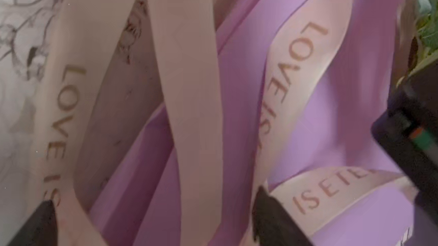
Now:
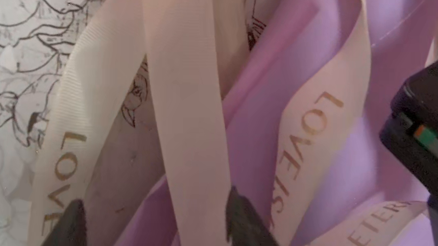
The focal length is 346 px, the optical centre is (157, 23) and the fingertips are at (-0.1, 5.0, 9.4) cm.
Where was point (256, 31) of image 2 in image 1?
out of view
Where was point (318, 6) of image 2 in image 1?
out of view
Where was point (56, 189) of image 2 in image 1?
[60, 119]
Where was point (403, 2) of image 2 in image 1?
out of view
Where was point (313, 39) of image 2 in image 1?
out of view
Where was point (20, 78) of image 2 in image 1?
[17, 11]
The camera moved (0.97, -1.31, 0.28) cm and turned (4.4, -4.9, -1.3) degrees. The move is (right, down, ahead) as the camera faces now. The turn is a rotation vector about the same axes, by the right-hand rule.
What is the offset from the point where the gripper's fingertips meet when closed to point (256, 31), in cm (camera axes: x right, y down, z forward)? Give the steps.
In image 1: out of view, so can't triangulate
Estimated depth: about 17.9 cm
Right of the camera = (x - centre x) * depth / focal length = (256 - 157) * 17.9 / 346 = 5.1 cm
Down from the camera = (y - centre y) * depth / focal length = (31 - 23) * 17.9 / 346 = 0.4 cm
Offset = (right, down, depth) - fingertips = (5.1, 0.4, 17.9) - (-0.1, 5.0, 9.4) = (5.2, -4.6, 8.5) cm
Would the fingertips close on that exact spot? no
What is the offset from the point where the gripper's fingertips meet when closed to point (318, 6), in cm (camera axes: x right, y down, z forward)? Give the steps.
In image 1: out of view, so can't triangulate
Estimated depth: about 14.3 cm
Right of the camera = (x - centre x) * depth / focal length = (318 - 157) * 14.3 / 346 = 6.7 cm
Down from the camera = (y - centre y) * depth / focal length = (6 - 23) * 14.3 / 346 = -0.7 cm
Offset = (right, down, depth) - fingertips = (6.7, -0.7, 14.3) - (-0.1, 5.0, 9.4) = (6.8, -5.7, 4.9) cm
Would the fingertips close on that exact spot? no
